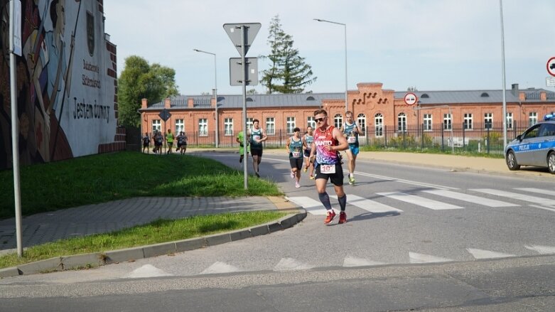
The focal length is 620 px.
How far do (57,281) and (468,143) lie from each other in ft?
96.2

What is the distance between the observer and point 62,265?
23.8ft

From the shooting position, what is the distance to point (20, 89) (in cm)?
1612

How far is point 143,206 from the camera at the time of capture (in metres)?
12.5

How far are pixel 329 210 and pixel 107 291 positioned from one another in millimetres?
4692

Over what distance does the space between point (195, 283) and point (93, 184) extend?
9.28m

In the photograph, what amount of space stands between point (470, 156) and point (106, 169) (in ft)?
62.3

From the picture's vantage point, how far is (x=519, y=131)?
31688mm

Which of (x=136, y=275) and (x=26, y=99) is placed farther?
(x=26, y=99)

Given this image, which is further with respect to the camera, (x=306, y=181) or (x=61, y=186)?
(x=306, y=181)

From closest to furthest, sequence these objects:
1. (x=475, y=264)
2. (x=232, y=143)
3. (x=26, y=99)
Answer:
(x=475, y=264) → (x=26, y=99) → (x=232, y=143)

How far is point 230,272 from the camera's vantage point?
22.3 ft

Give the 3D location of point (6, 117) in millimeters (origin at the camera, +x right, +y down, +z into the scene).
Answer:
(-6578, -930, 15086)

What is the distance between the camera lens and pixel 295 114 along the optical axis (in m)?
73.4

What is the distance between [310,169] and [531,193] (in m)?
8.30

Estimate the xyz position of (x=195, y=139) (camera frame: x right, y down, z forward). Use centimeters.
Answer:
(-913, -183, 6956)

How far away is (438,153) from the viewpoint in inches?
1363

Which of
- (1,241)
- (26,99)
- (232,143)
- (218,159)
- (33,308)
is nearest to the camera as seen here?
(33,308)

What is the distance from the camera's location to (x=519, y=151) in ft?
66.1

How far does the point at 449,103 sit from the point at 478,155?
4445 centimetres

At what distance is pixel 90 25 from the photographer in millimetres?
24703

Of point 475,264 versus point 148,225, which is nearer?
point 475,264

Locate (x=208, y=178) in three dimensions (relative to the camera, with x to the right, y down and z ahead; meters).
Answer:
(-1.81, 0.60, 16.36)
